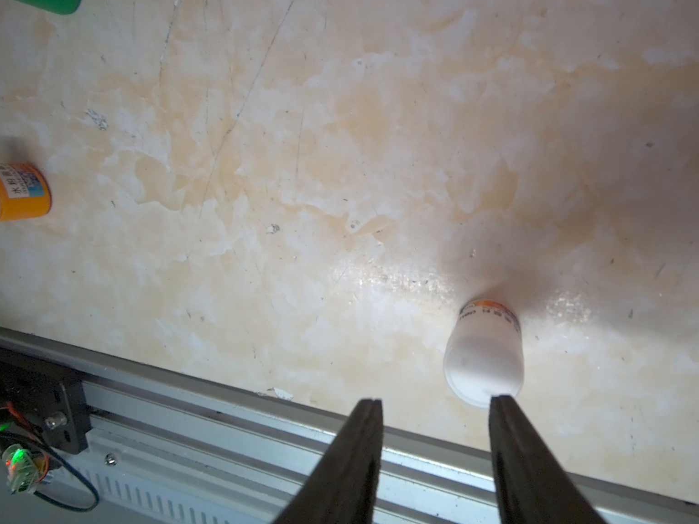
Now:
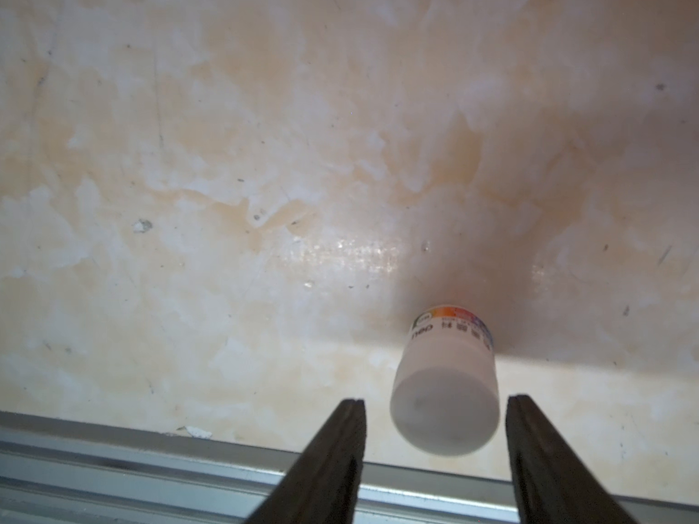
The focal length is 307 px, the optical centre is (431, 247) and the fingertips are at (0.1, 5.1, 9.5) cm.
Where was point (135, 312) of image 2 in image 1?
[255, 292]
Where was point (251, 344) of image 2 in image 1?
[334, 322]
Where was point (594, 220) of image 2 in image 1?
[602, 240]
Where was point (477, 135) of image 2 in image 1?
[514, 174]
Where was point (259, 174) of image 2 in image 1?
[358, 196]
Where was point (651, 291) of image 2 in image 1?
[650, 298]
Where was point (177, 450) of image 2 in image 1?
[264, 408]
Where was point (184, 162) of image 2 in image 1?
[309, 186]
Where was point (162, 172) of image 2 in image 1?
[293, 192]
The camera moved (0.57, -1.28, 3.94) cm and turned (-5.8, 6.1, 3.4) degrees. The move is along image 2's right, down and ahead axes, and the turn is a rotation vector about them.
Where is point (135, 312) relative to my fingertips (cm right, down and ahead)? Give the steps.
Match in image 1: (255, 292)
Lens distortion: small
Corrected for the turn = (255, 292) rotated by (5.8, -6.1, -3.4) degrees = (213, 275)
Shift in x = 213 - 135 = 78 px
Pixels from centre = 213 - 431 = -218 px
Depth = (focal length · move right - pixels from centre · move ahead) / shift = (307 · 0.57 - (-218) · 3.94) / 78 = (174.99 - (-858.92)) / 78 = 1033.91 / 78 = 13.3 cm
Right of the camera ≈ -12.9 cm
Down from the camera ≈ 2.6 cm
From the fingertips = (right, down, depth) - fingertips = (-12.9, 2.6, 13.3) - (0.1, 5.1, 9.5) = (-13.0, -2.5, 3.8) cm
Is that point where the fingertips would close? no
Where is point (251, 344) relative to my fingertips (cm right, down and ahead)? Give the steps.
Match in image 1: (334, 322)
Lens distortion: small
Corrected for the turn = (334, 322) rotated by (5.8, -6.1, -3.4) degrees = (303, 299)
Shift in x = 303 - 251 = 52 px
Pixels from centre = 303 - 431 = -128 px
Depth = (focal length · move right - pixels from centre · move ahead) / shift = (307 · 0.57 - (-128) · 3.94) / 52 = (174.99 - (-504.32)) / 52 = 679.31 / 52 = 13.1 cm
Right of the camera ≈ -7.7 cm
Down from the camera ≈ 3.9 cm
From the fingertips = (right, down, depth) - fingertips = (-7.7, 3.9, 13.1) - (0.1, 5.1, 9.5) = (-7.8, -1.2, 3.6) cm
Is that point where the fingertips would close? no
